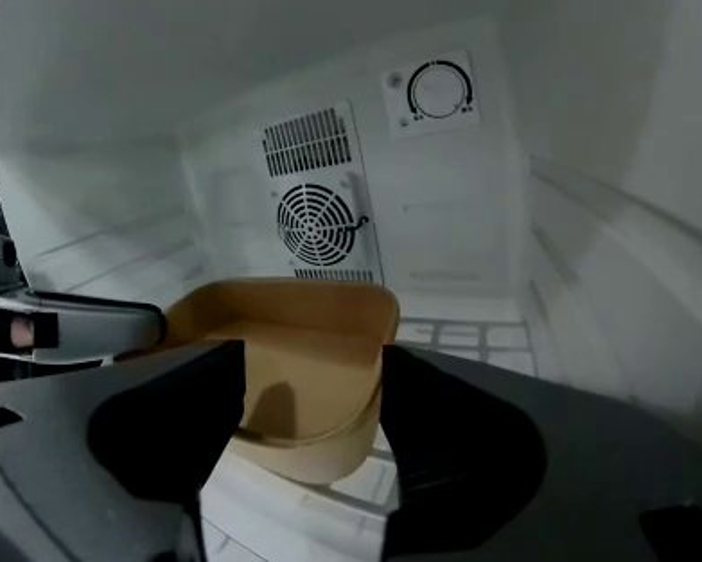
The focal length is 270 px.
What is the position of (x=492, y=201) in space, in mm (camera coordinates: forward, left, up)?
(184, -104, 53)

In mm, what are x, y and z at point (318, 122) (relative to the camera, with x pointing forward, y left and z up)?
(198, 25, 130)

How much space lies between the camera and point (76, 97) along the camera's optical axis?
9.4 cm

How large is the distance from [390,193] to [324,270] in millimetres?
100

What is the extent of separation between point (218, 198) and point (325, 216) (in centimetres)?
14.8

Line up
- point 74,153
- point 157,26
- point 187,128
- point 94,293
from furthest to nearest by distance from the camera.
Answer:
point 187,128, point 94,293, point 74,153, point 157,26

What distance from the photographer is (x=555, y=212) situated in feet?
0.398

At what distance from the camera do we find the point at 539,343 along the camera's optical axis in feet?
0.537

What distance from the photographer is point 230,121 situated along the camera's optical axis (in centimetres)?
22.5

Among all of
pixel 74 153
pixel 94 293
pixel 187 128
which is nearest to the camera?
pixel 74 153

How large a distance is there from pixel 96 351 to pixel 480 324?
0.896 ft

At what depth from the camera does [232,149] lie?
0.793 feet

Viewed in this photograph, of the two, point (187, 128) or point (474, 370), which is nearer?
point (474, 370)

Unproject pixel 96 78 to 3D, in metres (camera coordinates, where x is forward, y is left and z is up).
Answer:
(0.086, 0.147, 0.110)

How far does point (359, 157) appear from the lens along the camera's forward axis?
0.667 feet

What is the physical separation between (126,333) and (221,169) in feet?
0.676

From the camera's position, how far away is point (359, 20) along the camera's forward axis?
11.7 cm

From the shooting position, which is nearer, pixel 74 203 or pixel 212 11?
pixel 212 11

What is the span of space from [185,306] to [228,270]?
18.3 centimetres

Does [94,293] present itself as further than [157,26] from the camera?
Yes

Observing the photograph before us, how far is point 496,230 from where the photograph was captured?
19.3 cm

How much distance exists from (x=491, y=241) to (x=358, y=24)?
180mm

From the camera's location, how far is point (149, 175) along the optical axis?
23.5cm
